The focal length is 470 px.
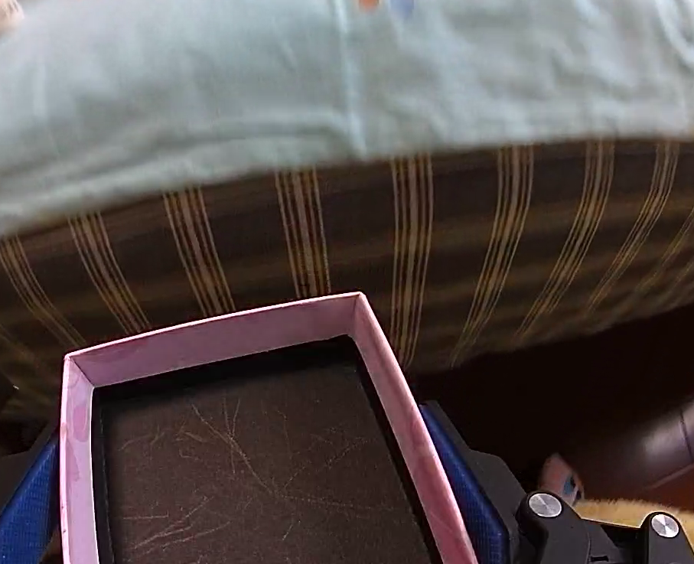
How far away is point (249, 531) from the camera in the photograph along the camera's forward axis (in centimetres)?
8.4

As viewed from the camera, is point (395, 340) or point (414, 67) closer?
point (414, 67)

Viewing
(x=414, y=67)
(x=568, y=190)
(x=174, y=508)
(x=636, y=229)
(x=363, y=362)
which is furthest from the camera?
(x=636, y=229)

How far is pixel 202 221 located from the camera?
6.28 inches

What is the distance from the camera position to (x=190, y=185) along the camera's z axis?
151 mm

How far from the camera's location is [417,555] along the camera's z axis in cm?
8.0

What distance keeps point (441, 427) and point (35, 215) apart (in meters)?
0.157

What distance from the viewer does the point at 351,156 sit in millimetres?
152

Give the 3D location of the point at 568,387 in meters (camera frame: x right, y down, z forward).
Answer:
(0.271, 0.122, 0.514)

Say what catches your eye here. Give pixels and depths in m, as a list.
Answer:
- bed [323, 91]: 0.147 m
- pink box [269, 497]: 0.090 m

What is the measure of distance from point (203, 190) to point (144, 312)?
67mm

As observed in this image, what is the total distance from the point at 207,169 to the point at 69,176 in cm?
5.3

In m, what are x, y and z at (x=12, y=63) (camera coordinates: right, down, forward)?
(-0.144, -0.102, 0.156)

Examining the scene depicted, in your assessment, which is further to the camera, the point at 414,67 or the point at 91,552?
the point at 414,67

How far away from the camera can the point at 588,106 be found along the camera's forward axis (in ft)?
0.500

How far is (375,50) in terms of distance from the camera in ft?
0.480

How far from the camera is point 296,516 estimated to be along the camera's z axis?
8.7cm
